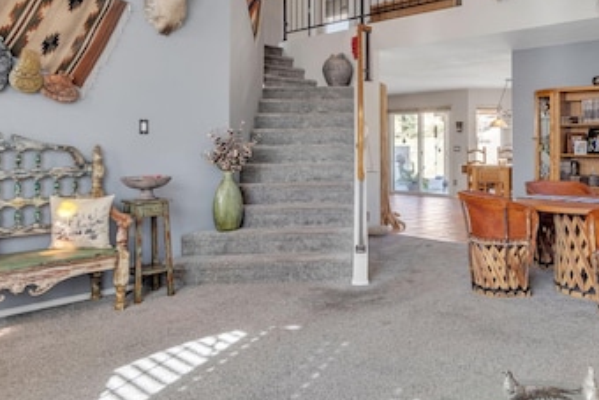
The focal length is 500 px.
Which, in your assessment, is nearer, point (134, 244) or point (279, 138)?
point (134, 244)

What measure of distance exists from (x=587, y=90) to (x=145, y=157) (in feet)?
16.1

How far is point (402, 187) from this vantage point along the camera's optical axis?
13.0 metres

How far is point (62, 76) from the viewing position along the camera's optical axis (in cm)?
416

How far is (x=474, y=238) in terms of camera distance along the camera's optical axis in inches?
155

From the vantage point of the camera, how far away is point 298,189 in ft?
17.3

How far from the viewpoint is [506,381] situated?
1.42 m

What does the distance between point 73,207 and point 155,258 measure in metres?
0.83

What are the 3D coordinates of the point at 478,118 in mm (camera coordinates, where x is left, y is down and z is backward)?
(-4177, -1882, -11085)

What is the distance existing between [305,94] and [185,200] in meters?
2.58

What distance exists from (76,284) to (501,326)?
323 cm

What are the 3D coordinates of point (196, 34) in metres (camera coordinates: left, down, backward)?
(0.92, -1.54, -4.76)

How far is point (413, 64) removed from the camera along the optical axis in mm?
7621

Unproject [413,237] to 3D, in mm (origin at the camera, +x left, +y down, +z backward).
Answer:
(-1520, 478, -6568)

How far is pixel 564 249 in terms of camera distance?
382cm

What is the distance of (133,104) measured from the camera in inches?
178

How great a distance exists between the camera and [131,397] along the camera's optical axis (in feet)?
8.80

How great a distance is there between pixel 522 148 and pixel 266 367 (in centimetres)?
491

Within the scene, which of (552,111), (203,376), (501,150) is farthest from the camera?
(501,150)

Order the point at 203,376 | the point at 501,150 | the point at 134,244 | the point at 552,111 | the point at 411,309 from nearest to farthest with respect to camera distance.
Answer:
the point at 203,376, the point at 411,309, the point at 134,244, the point at 552,111, the point at 501,150

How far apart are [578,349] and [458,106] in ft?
30.0

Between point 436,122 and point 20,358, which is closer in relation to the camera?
point 20,358

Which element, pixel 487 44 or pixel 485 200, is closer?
pixel 485 200
